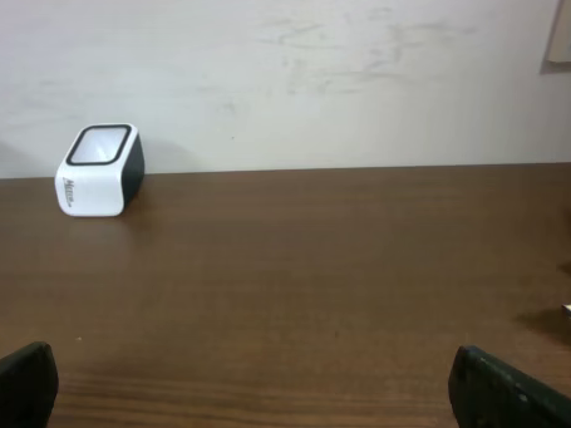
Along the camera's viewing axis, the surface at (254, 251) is 0.440 metres out.
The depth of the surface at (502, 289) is 0.379 metres.
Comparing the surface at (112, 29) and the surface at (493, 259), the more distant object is the surface at (112, 29).
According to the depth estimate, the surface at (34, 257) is 0.434 metres from the camera.
